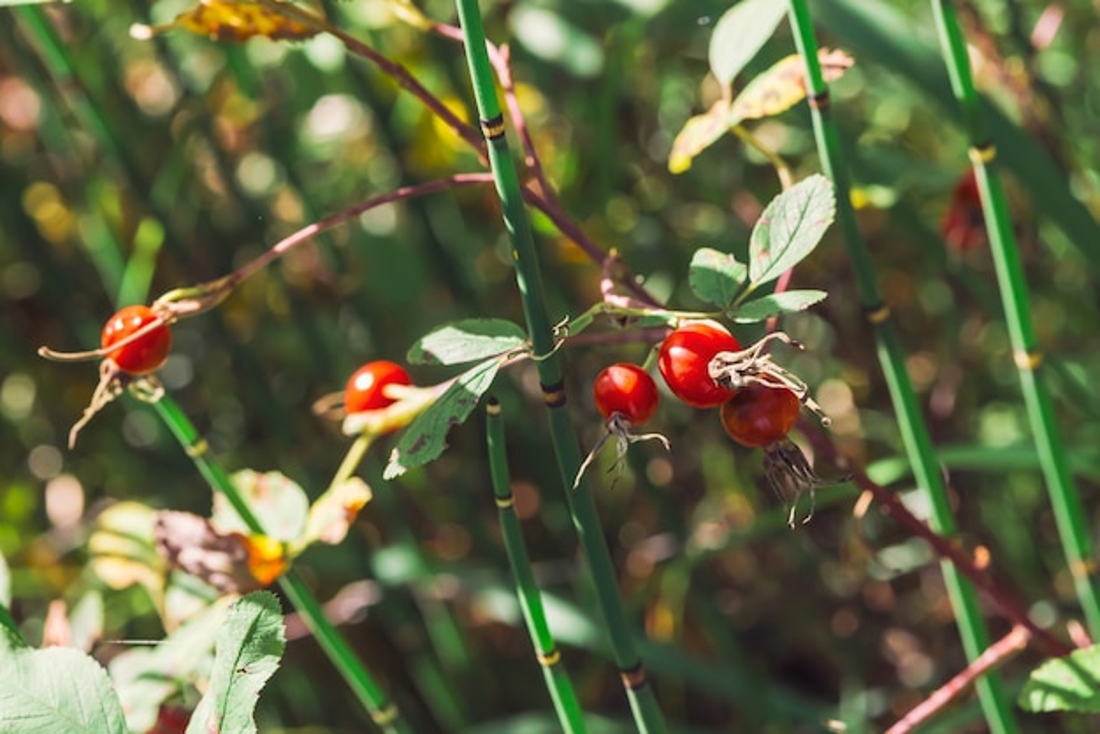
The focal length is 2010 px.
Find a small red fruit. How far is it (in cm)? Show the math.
Location: (694, 362)
Opposite edges: (693, 406), (698, 322)
Apparent size = sqrt((698 - 693)^2 + (406 - 322)^2) = 84 px
Actual size ≈ 1.2 cm
Depth = focal length * actual size / apparent size = 2010 * 1.2 / 84 = 28.7 cm
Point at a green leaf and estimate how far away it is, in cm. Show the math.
Location: (441, 420)
Opposite edges: (387, 478), (498, 359)
Apparent size = sqrt((498 - 387)^2 + (478 - 359)^2) = 163 px
Actual size ≈ 2.3 cm
Depth = focal length * actual size / apparent size = 2010 * 2.3 / 163 = 28.4 cm
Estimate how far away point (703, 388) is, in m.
0.283
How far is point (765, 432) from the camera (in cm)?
28.6
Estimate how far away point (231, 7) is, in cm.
33.2
